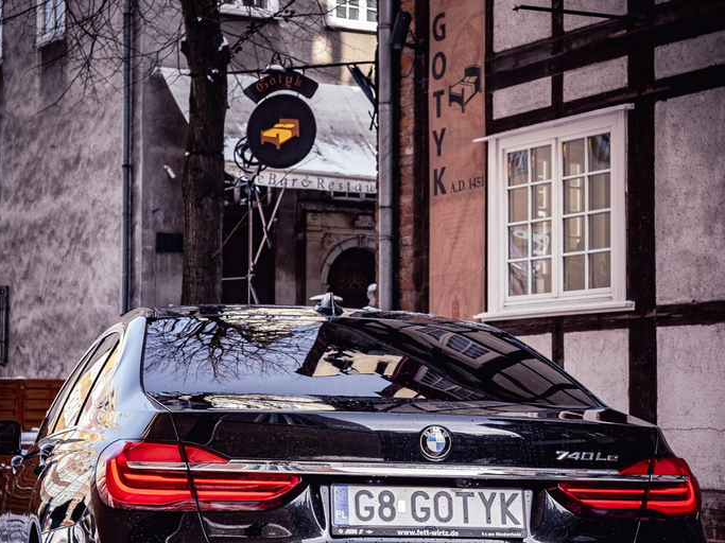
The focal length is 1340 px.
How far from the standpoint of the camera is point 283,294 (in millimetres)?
24428

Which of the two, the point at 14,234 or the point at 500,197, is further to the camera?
the point at 14,234

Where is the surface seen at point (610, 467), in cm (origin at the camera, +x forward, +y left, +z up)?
(374, -69, -55)

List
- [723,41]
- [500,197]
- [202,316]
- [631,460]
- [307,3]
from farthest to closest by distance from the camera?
[307,3]
[500,197]
[723,41]
[202,316]
[631,460]

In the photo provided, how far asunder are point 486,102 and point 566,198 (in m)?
1.59

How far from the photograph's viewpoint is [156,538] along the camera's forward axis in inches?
137

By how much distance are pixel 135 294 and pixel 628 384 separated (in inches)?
514

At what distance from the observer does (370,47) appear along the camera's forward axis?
25.1m

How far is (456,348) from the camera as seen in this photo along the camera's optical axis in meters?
4.62

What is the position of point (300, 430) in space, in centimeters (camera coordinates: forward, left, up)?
(358, 16, -42)

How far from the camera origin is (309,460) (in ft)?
11.6

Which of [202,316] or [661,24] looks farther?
[661,24]

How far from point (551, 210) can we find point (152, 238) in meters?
11.7

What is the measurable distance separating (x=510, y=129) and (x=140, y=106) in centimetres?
1139

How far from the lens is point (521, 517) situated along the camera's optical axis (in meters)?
3.64

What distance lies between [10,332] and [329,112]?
8.42m

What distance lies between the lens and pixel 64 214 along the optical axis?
25.1m

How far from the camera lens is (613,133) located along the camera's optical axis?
1133cm

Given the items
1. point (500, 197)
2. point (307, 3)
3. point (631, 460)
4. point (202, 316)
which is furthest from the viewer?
point (307, 3)

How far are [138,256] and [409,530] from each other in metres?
19.4

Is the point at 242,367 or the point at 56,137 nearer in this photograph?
the point at 242,367

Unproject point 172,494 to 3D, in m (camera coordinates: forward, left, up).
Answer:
(3.49, 0.49, -0.58)

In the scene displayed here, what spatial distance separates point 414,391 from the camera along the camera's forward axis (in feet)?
13.2
